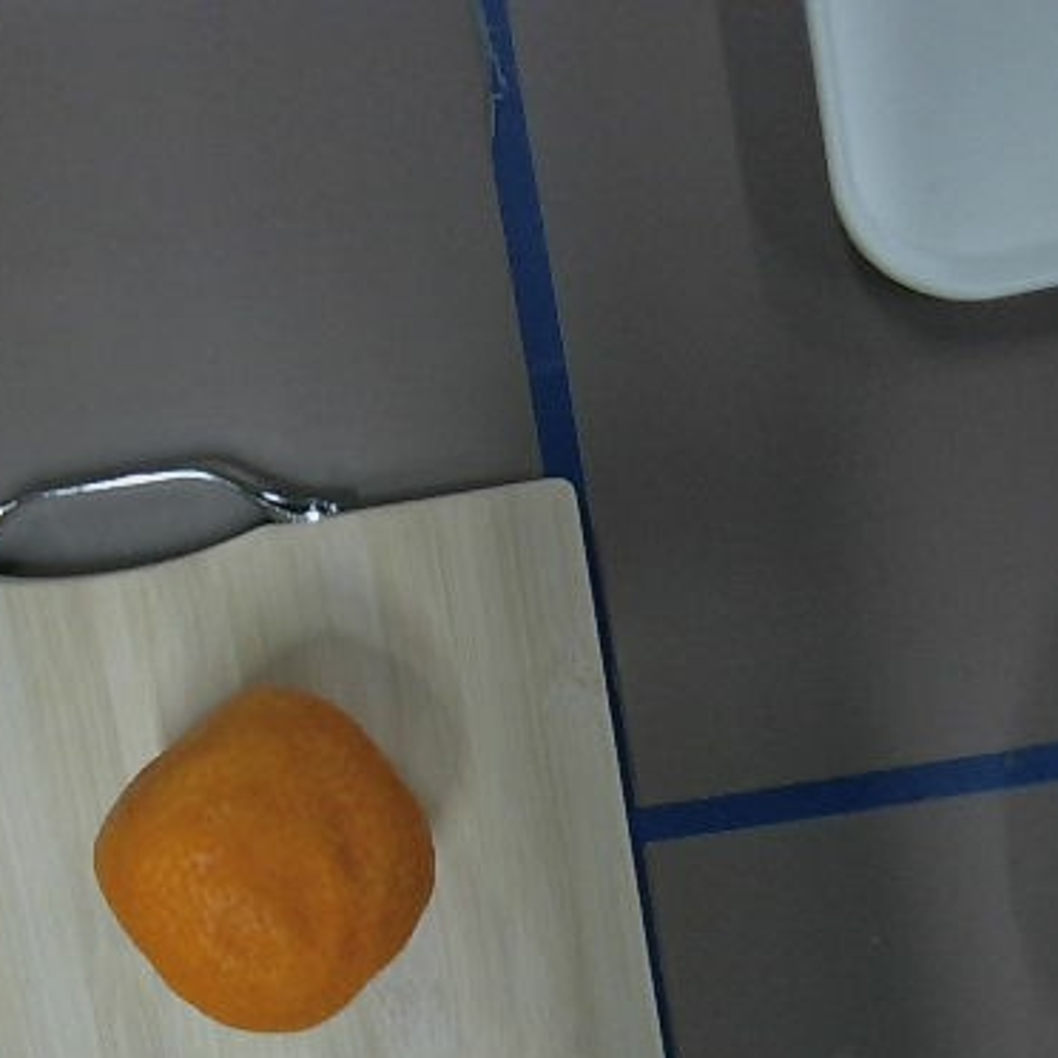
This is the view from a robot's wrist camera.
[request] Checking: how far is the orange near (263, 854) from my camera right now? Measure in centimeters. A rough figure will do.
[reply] About 27 cm from the camera.
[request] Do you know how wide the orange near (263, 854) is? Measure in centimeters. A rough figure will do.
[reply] The orange near (263, 854): about 7 cm.
